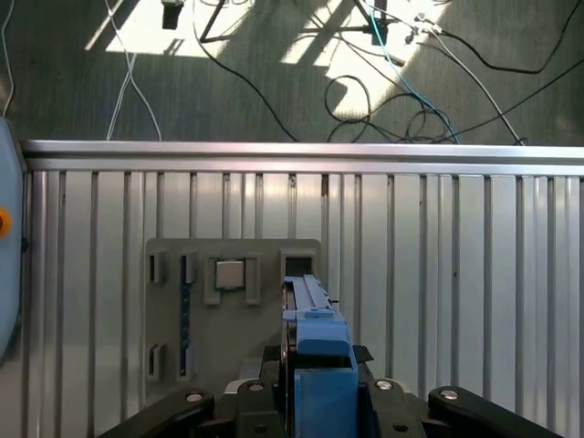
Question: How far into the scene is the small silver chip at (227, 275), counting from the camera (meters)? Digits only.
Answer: 0.418

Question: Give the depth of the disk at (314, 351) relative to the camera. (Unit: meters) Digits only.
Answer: 0.126

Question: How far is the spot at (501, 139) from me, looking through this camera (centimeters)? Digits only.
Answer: 129.9

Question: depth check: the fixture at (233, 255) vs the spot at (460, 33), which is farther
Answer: spot at (460, 33)

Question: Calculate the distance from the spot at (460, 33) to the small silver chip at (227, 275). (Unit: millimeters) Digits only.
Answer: 1352

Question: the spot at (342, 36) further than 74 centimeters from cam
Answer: yes

